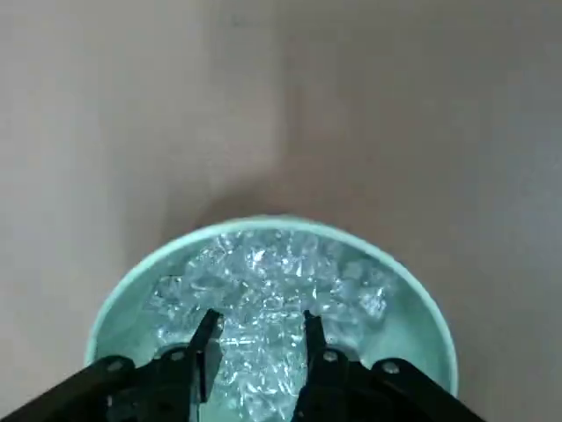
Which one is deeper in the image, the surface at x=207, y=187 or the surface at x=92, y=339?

the surface at x=207, y=187

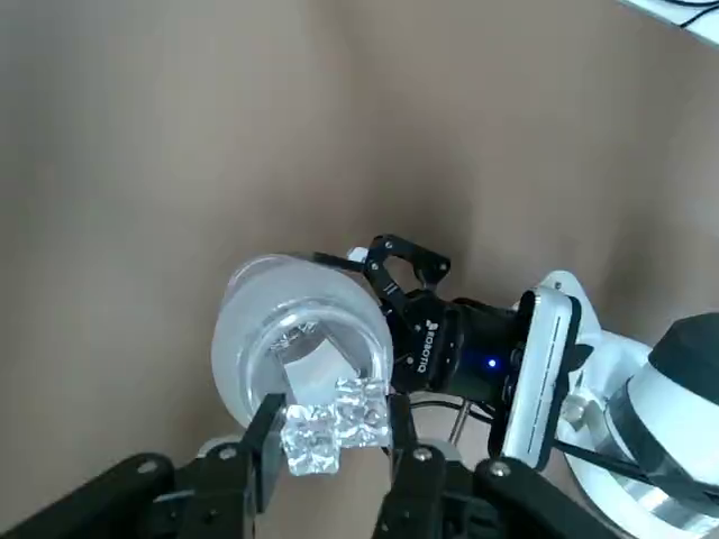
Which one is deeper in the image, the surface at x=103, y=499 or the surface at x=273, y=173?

the surface at x=273, y=173

